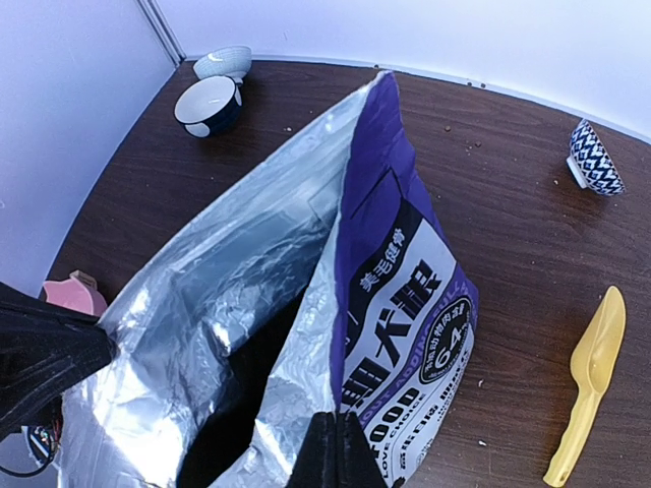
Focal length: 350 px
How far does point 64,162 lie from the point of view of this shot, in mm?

522 millimeters or so.

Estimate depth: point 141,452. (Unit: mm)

Maybe 102 millimeters.

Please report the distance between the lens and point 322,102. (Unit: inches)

About 21 inches from the camera.

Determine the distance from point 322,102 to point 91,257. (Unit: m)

Best guess: 0.47 meters.

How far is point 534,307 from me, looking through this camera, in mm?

It's roughly 356 millimeters from the lens.

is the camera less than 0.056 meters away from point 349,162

no

